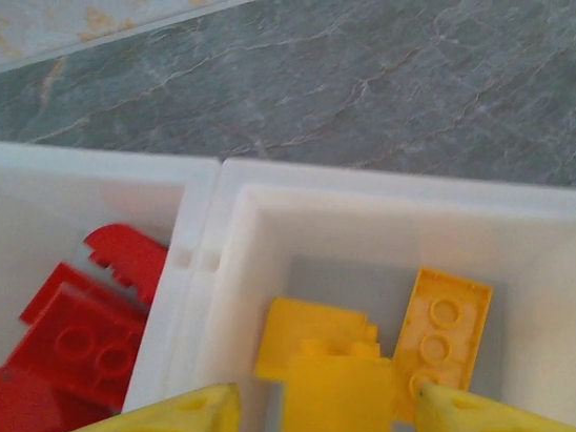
Input: After the small yellow-orange studded plastic brick @ (337,410) and the yellow sloped lego @ (443,326) trade places, the small yellow-orange studded plastic brick @ (337,410) ends up on which side of where it started in the image, right or left?
Output: right
Input: Tapping the small yellow-orange studded plastic brick @ (337,410) on its left side as the camera sees it: will that move the small yellow-orange studded plastic brick @ (337,410) away from the yellow sloped lego @ (443,326)?
Output: no
Input: Towing the small yellow-orange studded plastic brick @ (337,410) and the yellow sloped lego @ (443,326) away from the lens together, is the small yellow-orange studded plastic brick @ (337,410) the trailing one?
Output: yes
Input: Considering only the small yellow-orange studded plastic brick @ (337,410) and the yellow sloped lego @ (443,326), is the yellow sloped lego @ (443,326) in the foreground or the background?
Output: the background
